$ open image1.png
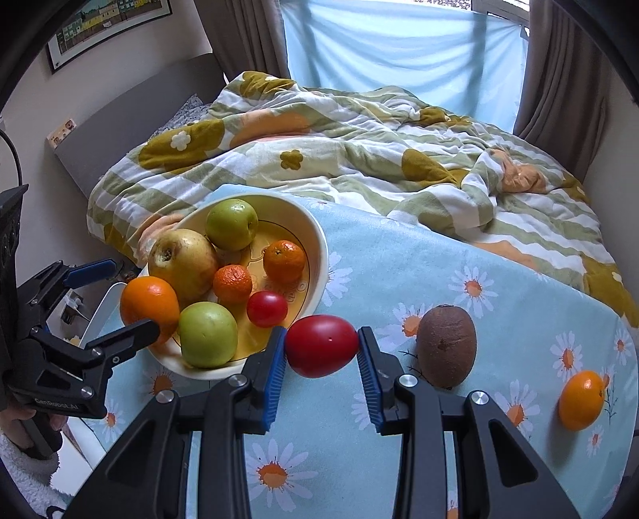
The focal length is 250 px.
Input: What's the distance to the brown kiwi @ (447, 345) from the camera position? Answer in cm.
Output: 14.9 cm
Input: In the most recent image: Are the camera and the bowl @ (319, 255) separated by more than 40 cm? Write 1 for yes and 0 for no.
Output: 0
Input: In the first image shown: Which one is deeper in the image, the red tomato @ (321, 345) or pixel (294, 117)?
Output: pixel (294, 117)
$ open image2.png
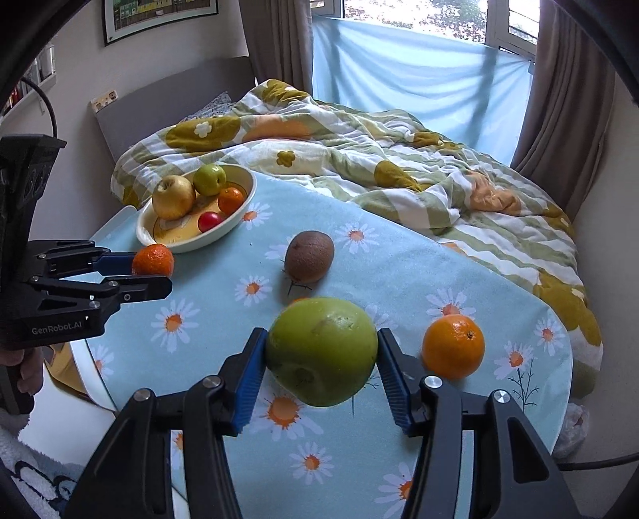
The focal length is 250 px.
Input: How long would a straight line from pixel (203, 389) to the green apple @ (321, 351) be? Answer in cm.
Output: 4.9 cm
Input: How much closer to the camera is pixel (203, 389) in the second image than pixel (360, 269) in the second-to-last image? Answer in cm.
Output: 16.4 cm
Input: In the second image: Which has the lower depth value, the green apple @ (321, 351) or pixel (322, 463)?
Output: the green apple @ (321, 351)
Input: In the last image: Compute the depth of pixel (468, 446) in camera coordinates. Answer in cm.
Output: 14.8 cm
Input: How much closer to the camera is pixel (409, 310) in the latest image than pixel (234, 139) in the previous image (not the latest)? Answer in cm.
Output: 44.9 cm
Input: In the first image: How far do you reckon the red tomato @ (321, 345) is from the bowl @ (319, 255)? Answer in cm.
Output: 11.0 cm
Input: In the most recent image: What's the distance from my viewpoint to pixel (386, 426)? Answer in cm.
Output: 17.2 cm
